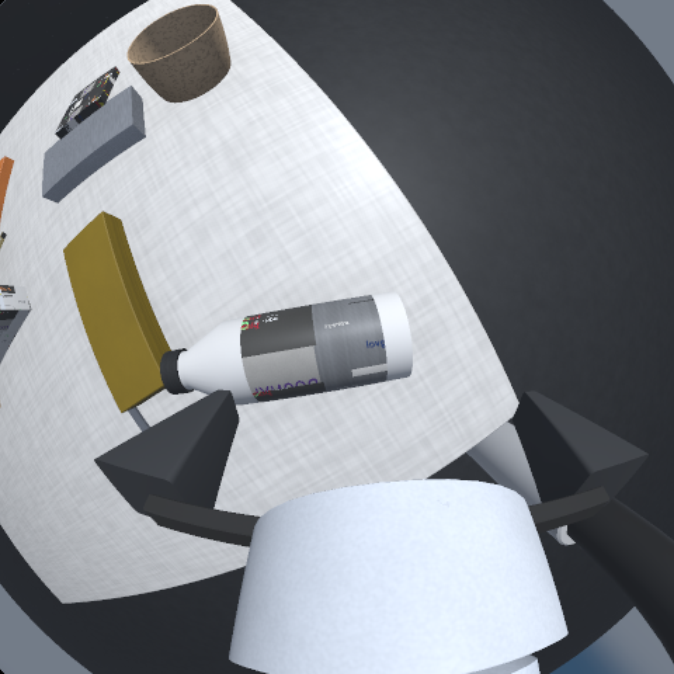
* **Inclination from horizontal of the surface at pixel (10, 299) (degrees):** 90
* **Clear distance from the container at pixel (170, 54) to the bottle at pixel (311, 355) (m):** 0.217
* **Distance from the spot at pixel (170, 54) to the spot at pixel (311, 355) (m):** 0.256
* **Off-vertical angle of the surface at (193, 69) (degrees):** 2
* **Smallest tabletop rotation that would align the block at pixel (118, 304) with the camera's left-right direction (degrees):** 62
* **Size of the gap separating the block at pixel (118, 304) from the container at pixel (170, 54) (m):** 0.121
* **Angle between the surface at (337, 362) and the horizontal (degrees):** 16
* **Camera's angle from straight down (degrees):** 3
